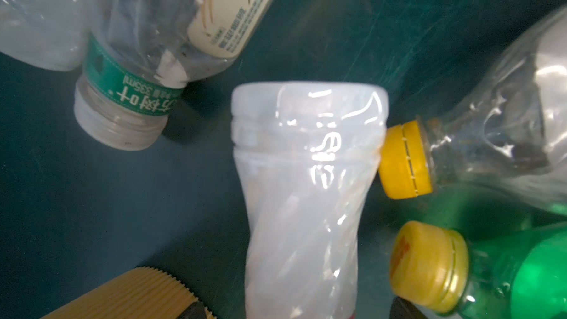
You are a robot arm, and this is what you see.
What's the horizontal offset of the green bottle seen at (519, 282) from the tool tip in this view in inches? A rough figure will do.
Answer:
3 inches to the right
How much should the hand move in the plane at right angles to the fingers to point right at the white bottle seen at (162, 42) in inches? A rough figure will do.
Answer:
2 inches to the left, 4 inches up
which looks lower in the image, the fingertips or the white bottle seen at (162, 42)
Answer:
the fingertips
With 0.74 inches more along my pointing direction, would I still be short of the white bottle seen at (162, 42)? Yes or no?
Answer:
yes
